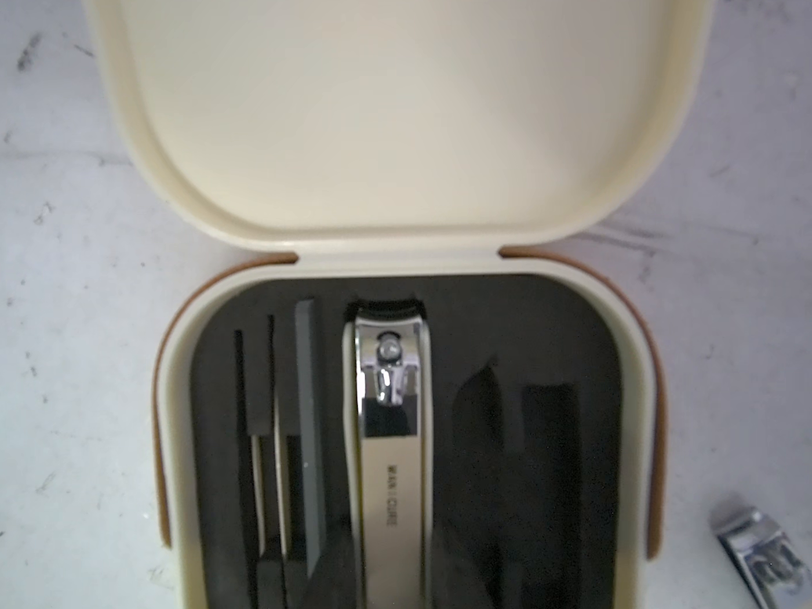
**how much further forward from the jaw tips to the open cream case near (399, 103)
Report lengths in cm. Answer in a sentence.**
I'd say 2.2 cm.

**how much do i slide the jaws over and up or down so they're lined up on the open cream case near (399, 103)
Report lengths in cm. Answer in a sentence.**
Shift it 0.1 cm to the right and 9.0 cm up.

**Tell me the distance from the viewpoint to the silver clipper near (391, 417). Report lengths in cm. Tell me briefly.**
8.4 cm, roughly.

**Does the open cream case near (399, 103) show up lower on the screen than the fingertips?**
No.

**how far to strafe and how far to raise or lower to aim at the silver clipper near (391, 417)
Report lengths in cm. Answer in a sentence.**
Shift it 0.0 cm to the left and 3.4 cm up.

